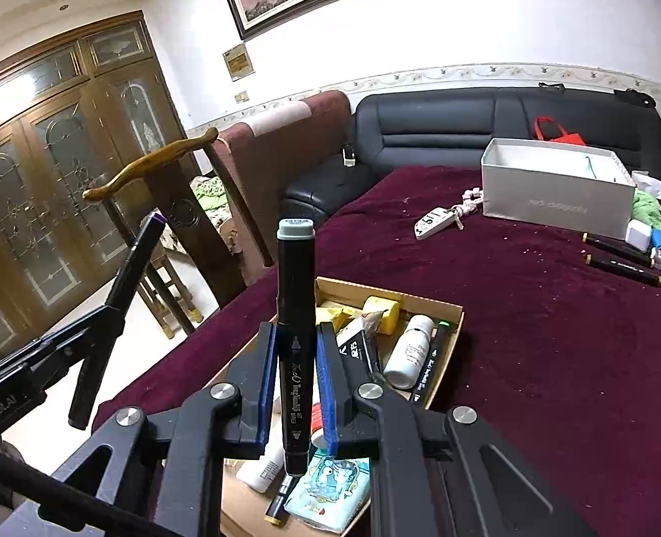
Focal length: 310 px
The spot at pixel (x=417, y=499) is at a depth of 4.6 centimeters.
The 3D distance between the spot at pixel (x=396, y=98) and the spot at pixel (x=379, y=330) comes to 151.2 centimeters.
In this image, the depth of the spot at pixel (x=379, y=330) is roughly 34.1 centimeters.
Along the camera's viewing axis, the spot at pixel (x=396, y=98) is 145.6 centimeters out.
A straight line from the spot at pixel (x=359, y=396) to the spot at pixel (x=221, y=120) would be 297.0 centimeters long.
The picture puts the spot at pixel (x=529, y=319) at a depth of 30.9 centimeters.
Depth-wise, of the spot at pixel (x=359, y=396) and the spot at pixel (x=221, y=120), the nearer is the spot at pixel (x=359, y=396).
The spot at pixel (x=104, y=142) sits 216.3 centimeters from the camera.
